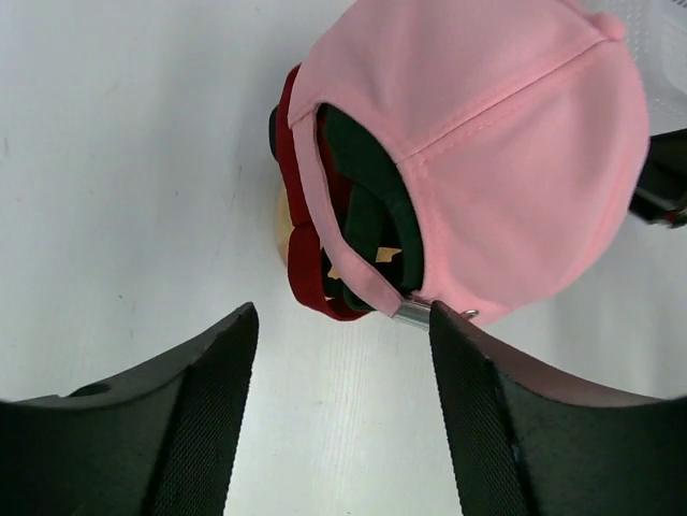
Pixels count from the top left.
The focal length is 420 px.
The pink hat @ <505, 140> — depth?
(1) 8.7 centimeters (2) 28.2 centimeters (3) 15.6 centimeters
3
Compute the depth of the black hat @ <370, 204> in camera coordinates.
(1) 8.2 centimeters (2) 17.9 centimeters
2
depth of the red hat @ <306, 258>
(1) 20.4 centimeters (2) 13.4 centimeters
1
